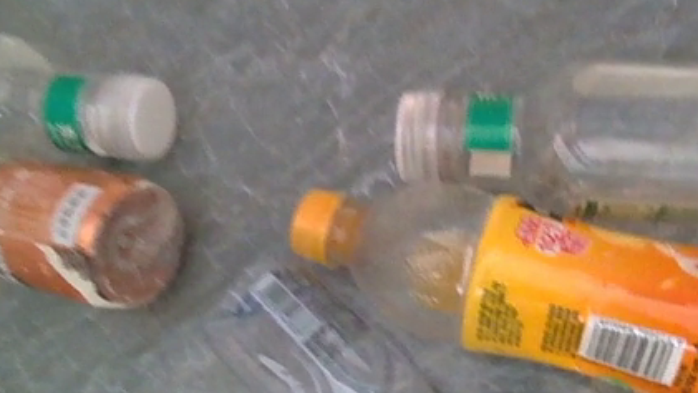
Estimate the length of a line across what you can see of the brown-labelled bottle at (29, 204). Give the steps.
True size ~ 5.3 cm
Endpoints: (15, 280), (38, 163)
Size in pixels = sqrt((38 - 15)**2 + (280 - 163)**2) = 119 px
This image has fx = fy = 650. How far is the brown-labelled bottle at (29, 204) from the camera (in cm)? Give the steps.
Distance = focal length * true size / size in pixels = 650 * 5.3 / 119 = 28.9 cm
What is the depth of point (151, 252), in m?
0.290
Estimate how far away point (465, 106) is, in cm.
26.4
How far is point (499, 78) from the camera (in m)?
0.317
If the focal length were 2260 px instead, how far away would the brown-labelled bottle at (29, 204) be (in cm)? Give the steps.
Distance = focal length * true size / size in pixels = 2260 * 5.3 / 119 = 100.7 cm
